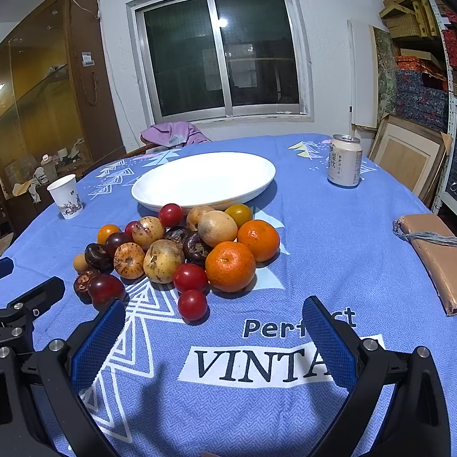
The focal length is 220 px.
the orange near (230, 266) real width ... 4.6 centimetres
farther item, the orange near (230, 266) vs the plate near (204, 180) ... the plate
breadth of the small red tomato near (192, 304) ... 2.5 centimetres
the small red tomato near (192, 304) camera distance ... 17.6 centimetres
